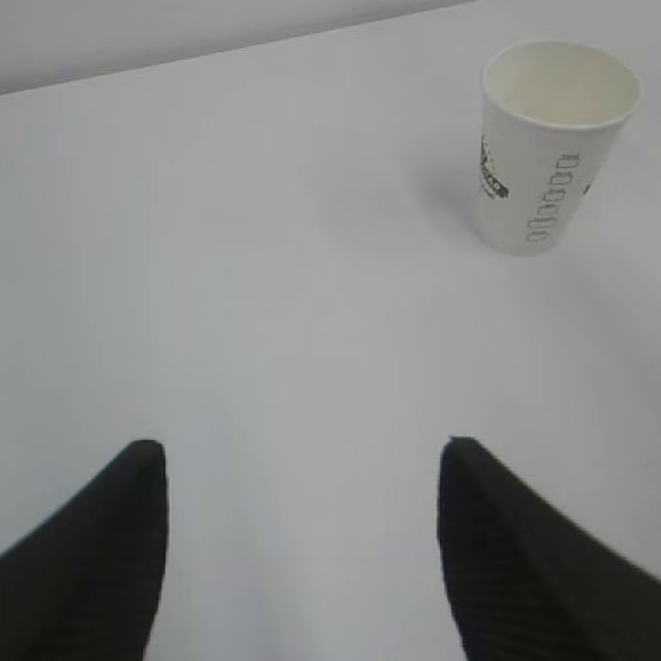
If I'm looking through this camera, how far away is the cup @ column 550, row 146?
Roughly 378 mm from the viewpoint.
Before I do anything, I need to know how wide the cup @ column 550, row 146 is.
I'd put it at 77 mm.
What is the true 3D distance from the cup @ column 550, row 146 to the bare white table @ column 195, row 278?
It comes to 238 mm.
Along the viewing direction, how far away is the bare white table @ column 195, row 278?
Estimated at 470 mm.
